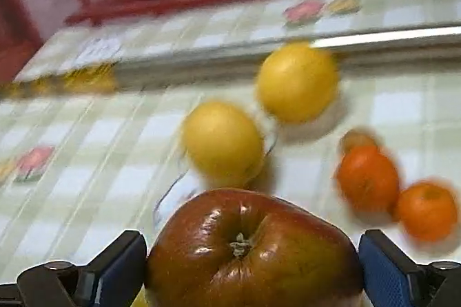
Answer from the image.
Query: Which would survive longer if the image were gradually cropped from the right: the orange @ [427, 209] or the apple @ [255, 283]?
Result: The apple
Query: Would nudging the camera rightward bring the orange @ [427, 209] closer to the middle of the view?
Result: Yes
